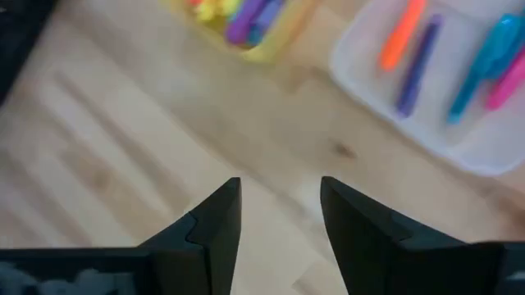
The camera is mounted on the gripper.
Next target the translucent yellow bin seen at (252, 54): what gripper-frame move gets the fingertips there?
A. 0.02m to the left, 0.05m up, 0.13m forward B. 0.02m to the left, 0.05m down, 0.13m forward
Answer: A
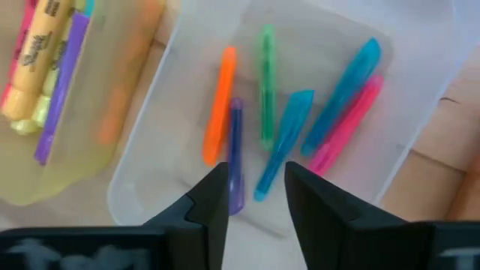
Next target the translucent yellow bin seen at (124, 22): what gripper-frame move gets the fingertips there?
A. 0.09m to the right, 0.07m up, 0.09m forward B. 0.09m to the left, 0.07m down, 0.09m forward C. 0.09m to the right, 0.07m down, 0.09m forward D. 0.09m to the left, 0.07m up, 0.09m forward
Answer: D
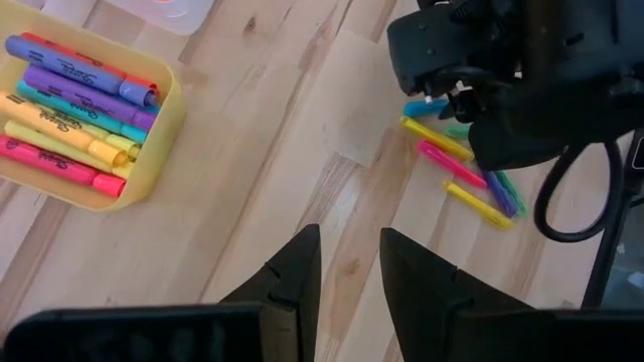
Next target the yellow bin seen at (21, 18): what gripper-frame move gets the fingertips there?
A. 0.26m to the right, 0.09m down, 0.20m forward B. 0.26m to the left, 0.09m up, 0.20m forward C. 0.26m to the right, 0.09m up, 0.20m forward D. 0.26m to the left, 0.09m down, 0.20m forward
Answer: B
